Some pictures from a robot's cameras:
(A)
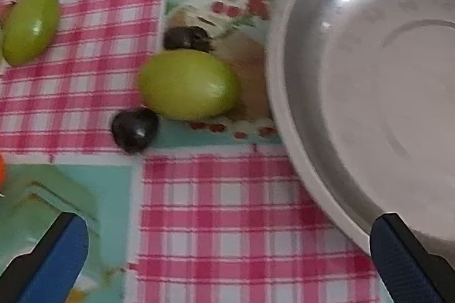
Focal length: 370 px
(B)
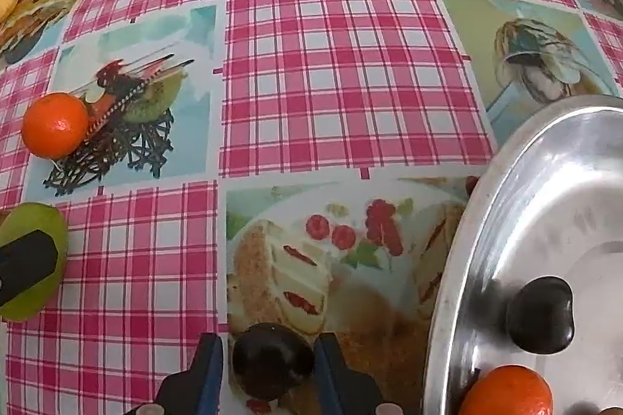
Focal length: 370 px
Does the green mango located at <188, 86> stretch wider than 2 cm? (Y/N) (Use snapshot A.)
Y
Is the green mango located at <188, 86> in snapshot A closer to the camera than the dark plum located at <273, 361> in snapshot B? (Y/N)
N
